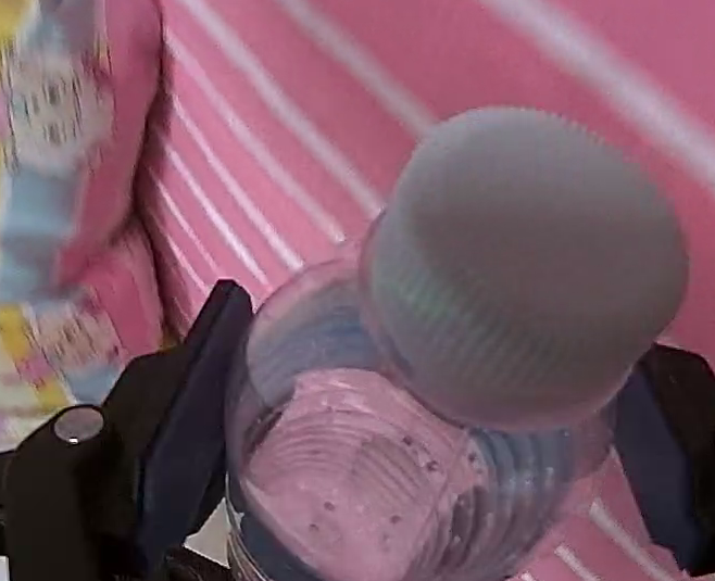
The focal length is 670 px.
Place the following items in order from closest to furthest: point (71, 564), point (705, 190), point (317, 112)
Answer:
point (71, 564)
point (705, 190)
point (317, 112)

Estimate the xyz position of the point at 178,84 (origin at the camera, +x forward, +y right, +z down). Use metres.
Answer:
(0.446, -0.129, -0.141)

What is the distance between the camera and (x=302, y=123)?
1.079ft

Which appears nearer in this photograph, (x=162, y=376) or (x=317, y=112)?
(x=162, y=376)

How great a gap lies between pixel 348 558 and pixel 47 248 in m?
0.49

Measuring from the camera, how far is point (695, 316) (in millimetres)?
213

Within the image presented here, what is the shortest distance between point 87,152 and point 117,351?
0.27m

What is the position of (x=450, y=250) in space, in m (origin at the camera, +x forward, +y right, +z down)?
(0.076, 0.011, -0.005)

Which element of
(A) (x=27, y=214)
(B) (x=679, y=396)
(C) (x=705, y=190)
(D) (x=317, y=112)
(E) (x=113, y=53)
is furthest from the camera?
(A) (x=27, y=214)

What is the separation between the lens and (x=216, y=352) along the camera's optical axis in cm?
10.6

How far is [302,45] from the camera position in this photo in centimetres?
29.5

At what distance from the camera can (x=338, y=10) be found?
264 mm

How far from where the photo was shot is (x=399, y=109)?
26.7 centimetres

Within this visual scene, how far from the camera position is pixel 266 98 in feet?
1.13

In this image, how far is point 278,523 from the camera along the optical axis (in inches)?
3.97

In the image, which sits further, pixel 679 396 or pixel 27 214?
pixel 27 214

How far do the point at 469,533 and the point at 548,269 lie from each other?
0.158 ft

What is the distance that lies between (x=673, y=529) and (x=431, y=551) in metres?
0.04

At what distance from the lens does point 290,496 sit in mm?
99

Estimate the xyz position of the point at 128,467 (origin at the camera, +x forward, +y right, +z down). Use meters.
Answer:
(0.083, -0.030, 0.024)

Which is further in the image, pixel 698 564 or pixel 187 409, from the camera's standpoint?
pixel 187 409

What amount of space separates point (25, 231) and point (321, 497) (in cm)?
46.7

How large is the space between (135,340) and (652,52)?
611mm
